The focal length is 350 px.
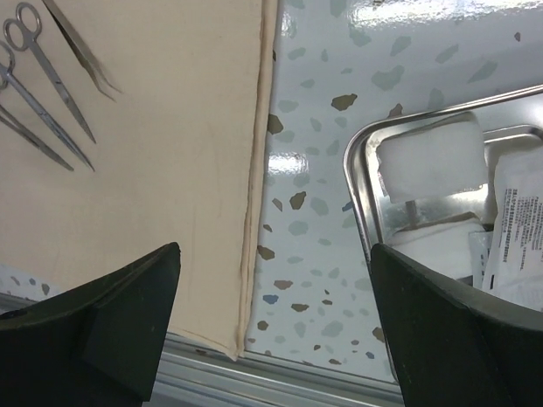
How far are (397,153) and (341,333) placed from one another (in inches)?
7.72

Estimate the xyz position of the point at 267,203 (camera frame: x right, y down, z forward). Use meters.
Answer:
(-0.004, 0.000, 0.317)

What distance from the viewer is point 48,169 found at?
400mm

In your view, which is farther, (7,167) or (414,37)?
(7,167)

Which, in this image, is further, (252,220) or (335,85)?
(252,220)

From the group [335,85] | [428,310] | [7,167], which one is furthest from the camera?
[7,167]

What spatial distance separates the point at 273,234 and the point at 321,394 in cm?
21.1

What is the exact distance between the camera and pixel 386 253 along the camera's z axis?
130 millimetres

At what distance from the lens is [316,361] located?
1.229 ft

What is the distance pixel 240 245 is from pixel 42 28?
0.906 ft

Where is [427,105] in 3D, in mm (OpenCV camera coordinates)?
(109, -69, 239)

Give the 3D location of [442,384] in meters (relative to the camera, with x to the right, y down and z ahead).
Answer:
(0.043, 0.045, 0.083)

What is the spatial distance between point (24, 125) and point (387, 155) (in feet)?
1.271

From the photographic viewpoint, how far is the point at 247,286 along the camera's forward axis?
359mm

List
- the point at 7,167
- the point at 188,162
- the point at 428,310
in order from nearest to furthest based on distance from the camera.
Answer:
the point at 428,310 < the point at 188,162 < the point at 7,167

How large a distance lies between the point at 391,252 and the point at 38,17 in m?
0.376

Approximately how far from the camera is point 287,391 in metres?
0.413

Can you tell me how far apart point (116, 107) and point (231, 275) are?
7.88 inches

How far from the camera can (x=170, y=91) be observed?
30.3cm

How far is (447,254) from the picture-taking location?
265mm

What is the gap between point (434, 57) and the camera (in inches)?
8.93

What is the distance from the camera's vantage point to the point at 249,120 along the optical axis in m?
0.286

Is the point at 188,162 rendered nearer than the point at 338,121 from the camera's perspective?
No
